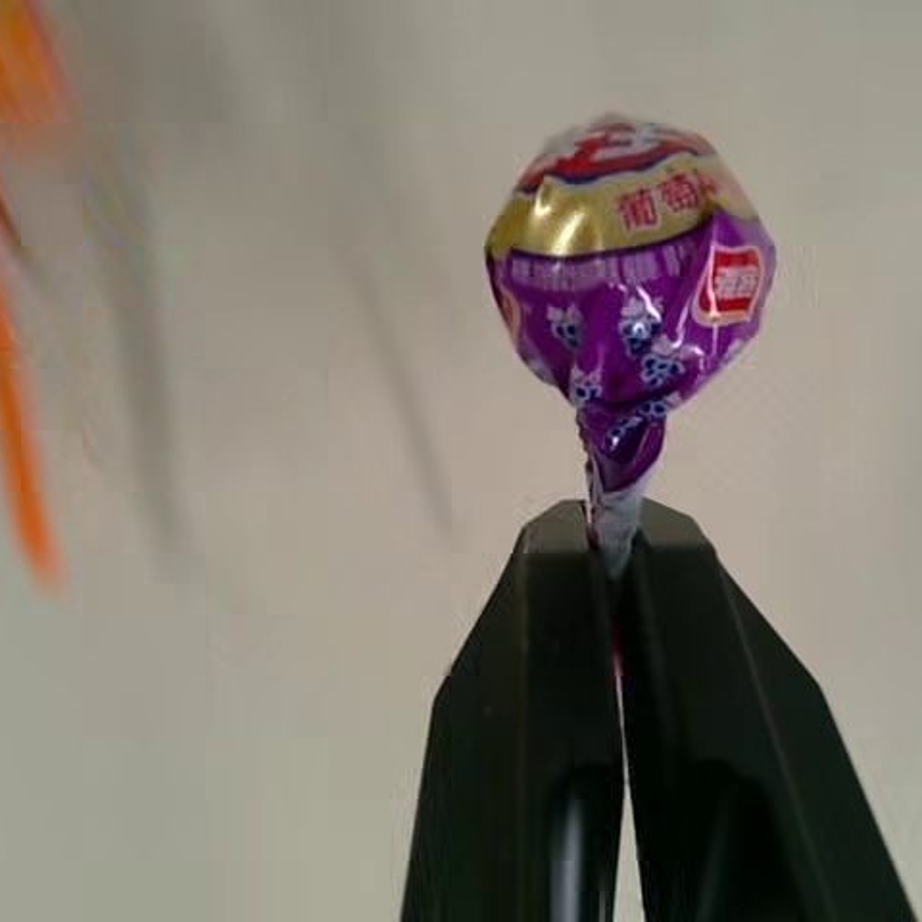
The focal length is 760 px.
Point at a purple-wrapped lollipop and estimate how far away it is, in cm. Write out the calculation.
Pixel: (632, 258)
Edges: (537, 375), (770, 281)
Apparent size = sqrt((770 - 537)**2 + (375 - 281)**2) = 251 px
Physical size ~ 2.6 cm
Depth = focal length * physical size / apparent size = 760 * 2.6 / 251 = 7.9 cm
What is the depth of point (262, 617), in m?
0.167
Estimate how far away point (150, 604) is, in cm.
16.2
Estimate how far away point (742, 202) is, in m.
0.077
